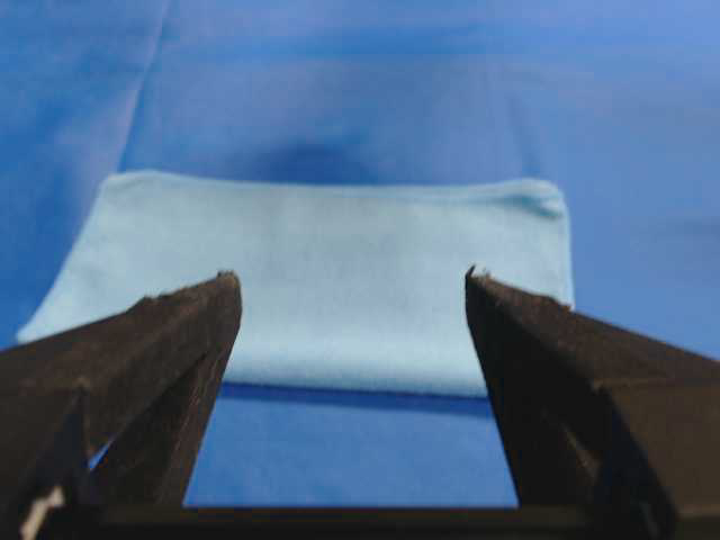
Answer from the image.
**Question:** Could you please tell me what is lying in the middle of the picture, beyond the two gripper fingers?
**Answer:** A light blue cloth

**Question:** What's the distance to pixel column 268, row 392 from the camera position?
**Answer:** approximately 370 millimeters

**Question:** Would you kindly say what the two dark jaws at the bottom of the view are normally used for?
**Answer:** They are normally used for gripping and picking up objects.

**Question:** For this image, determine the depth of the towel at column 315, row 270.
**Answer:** approximately 404 millimeters

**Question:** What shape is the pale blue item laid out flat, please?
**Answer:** Roughly rectangular

